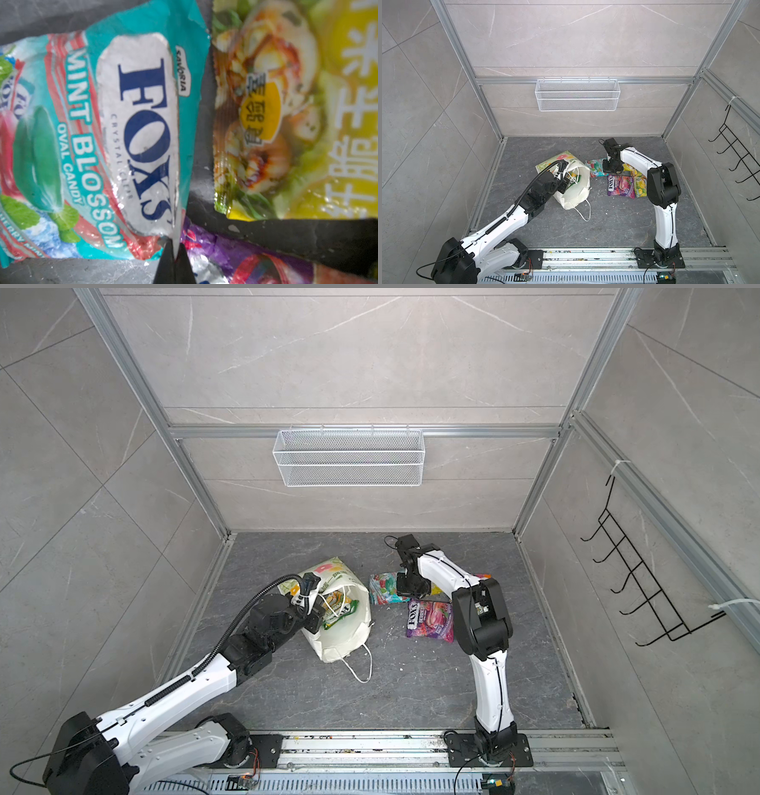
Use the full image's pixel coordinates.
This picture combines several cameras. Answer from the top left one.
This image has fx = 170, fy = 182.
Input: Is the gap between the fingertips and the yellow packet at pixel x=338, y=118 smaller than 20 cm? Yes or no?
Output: yes
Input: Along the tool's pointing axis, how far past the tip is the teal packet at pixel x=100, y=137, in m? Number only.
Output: 0.009
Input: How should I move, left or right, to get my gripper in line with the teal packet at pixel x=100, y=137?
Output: left
